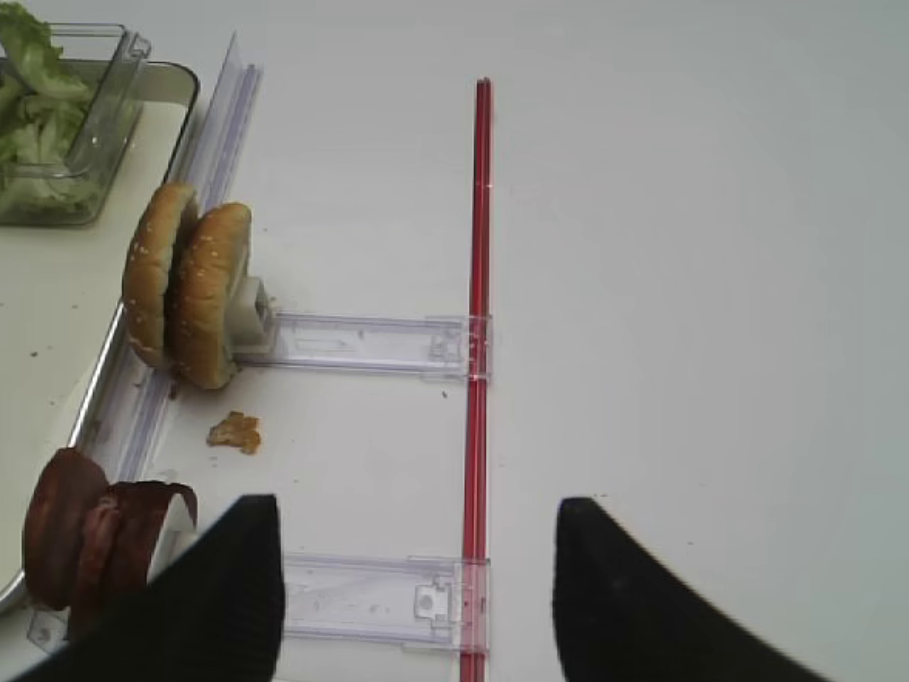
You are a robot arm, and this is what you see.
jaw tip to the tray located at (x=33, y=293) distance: 37.4 cm
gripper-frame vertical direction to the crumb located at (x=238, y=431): Down
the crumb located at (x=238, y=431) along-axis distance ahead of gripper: 23.3 cm
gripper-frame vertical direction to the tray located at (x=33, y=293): Down
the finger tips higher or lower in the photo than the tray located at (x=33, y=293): Lower
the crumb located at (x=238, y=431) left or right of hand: Left
